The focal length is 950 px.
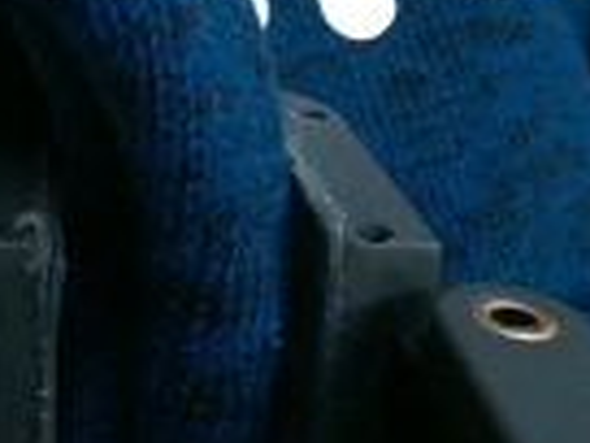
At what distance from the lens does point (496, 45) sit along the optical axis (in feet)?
0.453

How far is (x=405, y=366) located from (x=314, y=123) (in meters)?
0.028

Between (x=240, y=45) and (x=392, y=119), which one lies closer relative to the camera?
(x=240, y=45)

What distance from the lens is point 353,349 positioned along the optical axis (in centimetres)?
8.0

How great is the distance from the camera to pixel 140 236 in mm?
79

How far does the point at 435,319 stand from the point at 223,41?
1.06 inches

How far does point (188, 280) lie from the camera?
7.9 cm

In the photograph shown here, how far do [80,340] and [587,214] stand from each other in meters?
0.084

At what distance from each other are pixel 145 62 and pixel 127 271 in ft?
0.068

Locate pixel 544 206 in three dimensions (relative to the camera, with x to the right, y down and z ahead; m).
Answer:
(0.032, -0.003, 0.138)

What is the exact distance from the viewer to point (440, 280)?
0.261ft

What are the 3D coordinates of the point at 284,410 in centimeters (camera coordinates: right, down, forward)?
(-0.1, 1.6, 8.6)

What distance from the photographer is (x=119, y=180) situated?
83mm

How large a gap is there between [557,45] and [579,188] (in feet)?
0.070

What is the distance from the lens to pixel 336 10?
0.127 m

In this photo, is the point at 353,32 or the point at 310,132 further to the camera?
the point at 353,32

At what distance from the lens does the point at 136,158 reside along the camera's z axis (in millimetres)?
77

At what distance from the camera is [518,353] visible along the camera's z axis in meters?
0.072

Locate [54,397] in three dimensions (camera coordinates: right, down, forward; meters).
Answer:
(-0.021, 0.015, 0.081)

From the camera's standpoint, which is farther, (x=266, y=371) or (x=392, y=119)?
(x=392, y=119)
